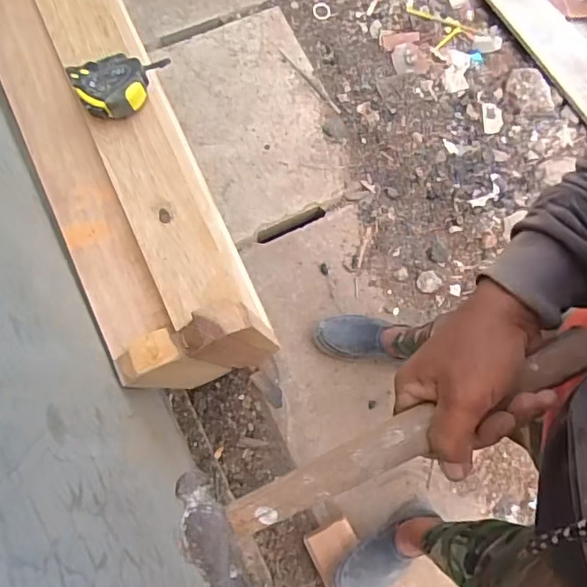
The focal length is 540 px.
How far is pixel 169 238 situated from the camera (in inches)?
32.07

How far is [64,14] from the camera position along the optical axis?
0.877 metres

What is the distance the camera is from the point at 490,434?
391 mm

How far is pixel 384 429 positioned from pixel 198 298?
46.6 centimetres

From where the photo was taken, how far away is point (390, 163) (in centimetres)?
142.6

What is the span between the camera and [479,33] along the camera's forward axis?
1526 millimetres

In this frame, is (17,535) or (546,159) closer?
(17,535)

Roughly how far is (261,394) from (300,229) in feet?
1.383

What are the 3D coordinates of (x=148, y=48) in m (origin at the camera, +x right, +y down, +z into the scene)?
(-0.378, -0.640, 1.421)

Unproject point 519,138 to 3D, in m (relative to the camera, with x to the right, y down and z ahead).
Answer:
(0.591, -0.406, 1.427)

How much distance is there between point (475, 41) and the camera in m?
1.522

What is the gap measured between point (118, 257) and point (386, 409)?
751mm

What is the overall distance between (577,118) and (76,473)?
1472 mm

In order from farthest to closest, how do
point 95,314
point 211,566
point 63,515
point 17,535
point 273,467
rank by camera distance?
point 273,467 > point 95,314 > point 63,515 > point 211,566 > point 17,535

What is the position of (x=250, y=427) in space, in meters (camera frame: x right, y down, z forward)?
(-0.100, 0.314, 1.276)

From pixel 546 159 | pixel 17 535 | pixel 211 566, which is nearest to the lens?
pixel 17 535

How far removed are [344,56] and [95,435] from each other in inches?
50.56

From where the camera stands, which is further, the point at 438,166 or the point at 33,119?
the point at 438,166

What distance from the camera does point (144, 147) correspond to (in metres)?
0.836

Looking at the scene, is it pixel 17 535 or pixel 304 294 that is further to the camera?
pixel 304 294

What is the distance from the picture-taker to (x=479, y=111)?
144.5 centimetres

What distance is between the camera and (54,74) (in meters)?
0.870

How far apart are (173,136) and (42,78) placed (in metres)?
0.481
